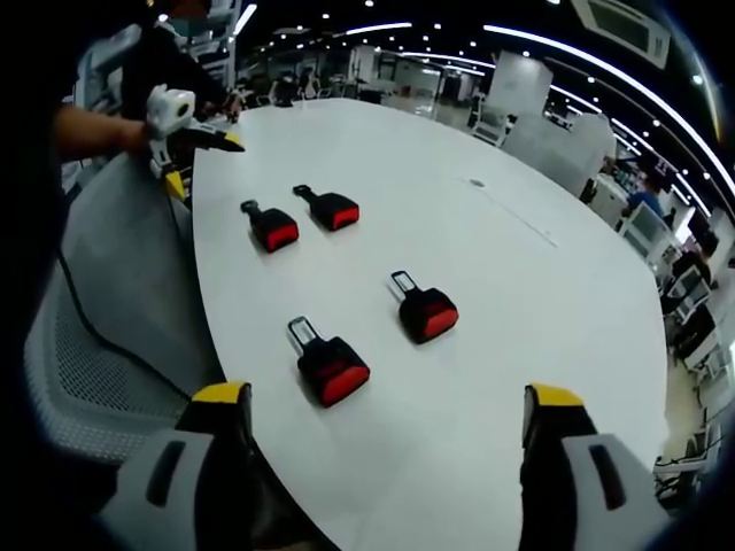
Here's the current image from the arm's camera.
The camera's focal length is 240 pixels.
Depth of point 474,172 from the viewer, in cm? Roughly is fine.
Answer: Point 474,172 sits about 60 centimetres away.
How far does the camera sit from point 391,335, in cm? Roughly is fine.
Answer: I'd say 24 centimetres.
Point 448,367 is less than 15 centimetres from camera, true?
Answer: no
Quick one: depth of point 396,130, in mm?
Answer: Point 396,130 sits about 822 millimetres away.
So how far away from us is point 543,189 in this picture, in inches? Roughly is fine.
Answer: Roughly 26 inches from the viewpoint.
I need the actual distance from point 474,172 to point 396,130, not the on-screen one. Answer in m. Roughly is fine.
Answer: The distance is about 0.41 metres.
